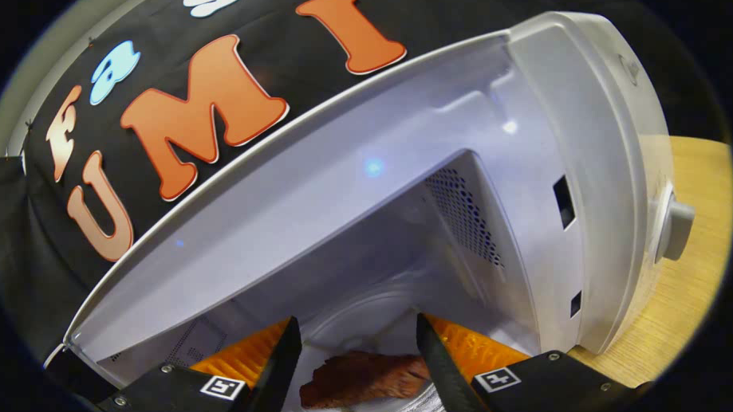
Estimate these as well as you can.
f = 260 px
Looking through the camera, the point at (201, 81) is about 40 centimeters away.
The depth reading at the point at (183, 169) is 42 centimeters.
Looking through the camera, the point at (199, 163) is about 43 centimeters away.
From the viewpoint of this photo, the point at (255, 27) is 40 centimeters away.
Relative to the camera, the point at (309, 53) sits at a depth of 44 centimeters.
